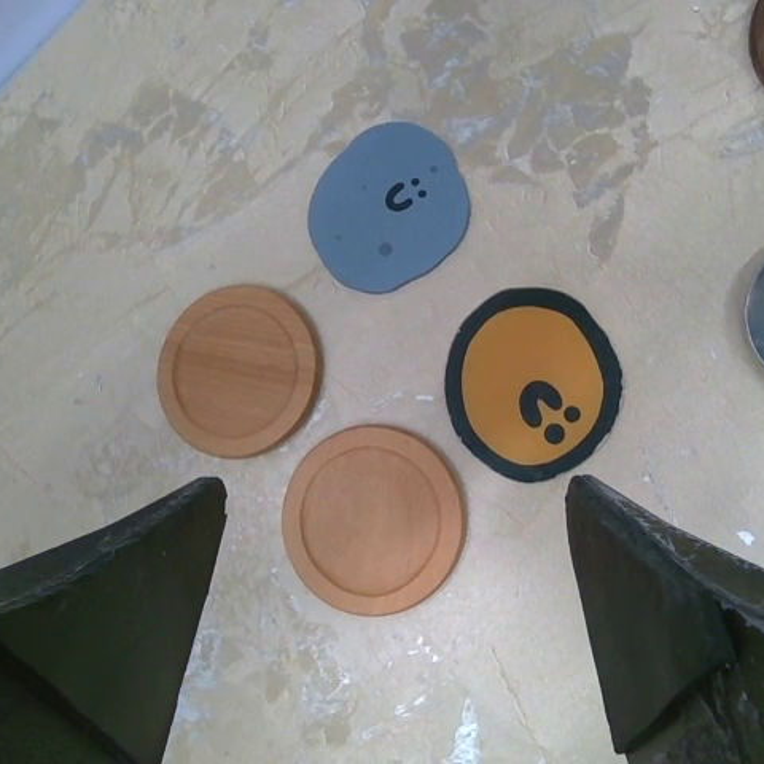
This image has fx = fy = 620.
**Question:** In the photo, does the orange-brown round wooden coaster located at (373,513) sit to the right or to the left of the fingertips?
**Answer:** Left

**Question:** Looking at the picture, is the blue coaster located at (390,206) down or up from the orange-brown round wooden coaster located at (373,513)? Just say which.
**Answer:** Up

